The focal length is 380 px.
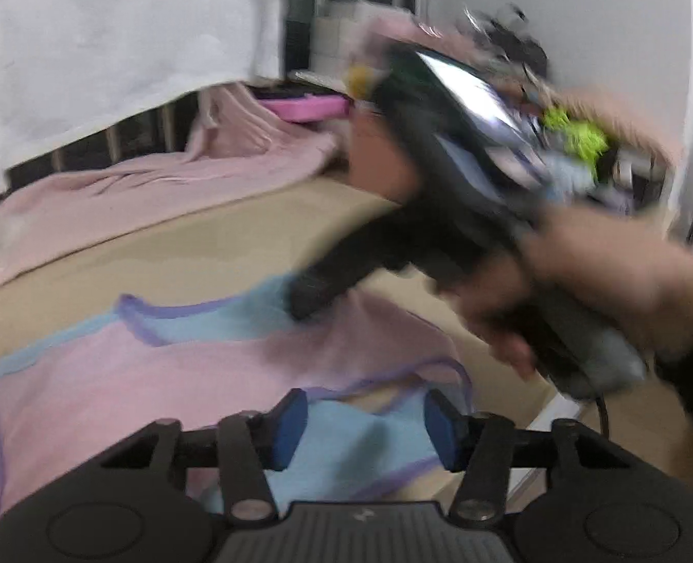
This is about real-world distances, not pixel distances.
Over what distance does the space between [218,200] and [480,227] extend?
0.504 metres

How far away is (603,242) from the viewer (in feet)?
0.391

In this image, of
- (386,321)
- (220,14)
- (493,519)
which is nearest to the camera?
(493,519)

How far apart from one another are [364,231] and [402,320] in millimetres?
118

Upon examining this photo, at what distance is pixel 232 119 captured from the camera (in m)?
0.718

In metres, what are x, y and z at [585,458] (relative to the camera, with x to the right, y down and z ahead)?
(0.057, 0.042, 0.071)

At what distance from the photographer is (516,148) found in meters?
0.151

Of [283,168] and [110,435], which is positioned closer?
[110,435]

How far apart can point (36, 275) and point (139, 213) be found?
19.1 centimetres

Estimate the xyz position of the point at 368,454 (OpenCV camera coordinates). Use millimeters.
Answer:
(11, 89, 182)

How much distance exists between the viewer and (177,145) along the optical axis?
30.72 inches

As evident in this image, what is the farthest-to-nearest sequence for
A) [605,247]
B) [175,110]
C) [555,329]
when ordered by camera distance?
[175,110], [555,329], [605,247]

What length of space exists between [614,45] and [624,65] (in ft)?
0.204

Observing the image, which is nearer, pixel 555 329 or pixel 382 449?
pixel 555 329

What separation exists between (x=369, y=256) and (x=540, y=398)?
0.150 m

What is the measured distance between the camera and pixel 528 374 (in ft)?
0.514

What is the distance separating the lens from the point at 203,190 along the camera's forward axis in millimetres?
606

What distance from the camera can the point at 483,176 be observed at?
0.445 ft

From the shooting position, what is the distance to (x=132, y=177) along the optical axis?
2.195 ft

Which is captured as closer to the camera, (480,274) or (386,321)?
(480,274)

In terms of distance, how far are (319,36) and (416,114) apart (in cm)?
84.3

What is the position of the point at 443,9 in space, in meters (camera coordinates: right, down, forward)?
(0.294, -0.877, 0.961)

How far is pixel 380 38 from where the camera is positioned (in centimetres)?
63.0
